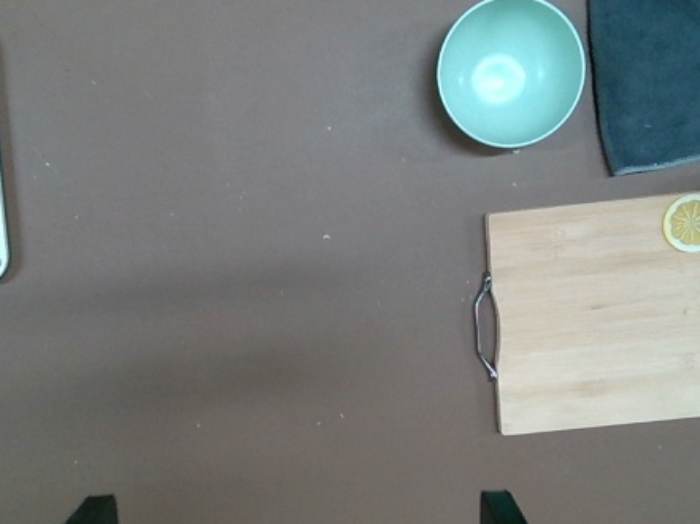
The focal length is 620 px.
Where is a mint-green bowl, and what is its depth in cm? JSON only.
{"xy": [513, 53], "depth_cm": 58.0}
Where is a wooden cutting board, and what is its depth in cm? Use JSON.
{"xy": [611, 316], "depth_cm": 63.1}
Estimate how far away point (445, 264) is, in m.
0.632
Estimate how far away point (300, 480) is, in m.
0.675
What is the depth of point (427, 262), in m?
0.632
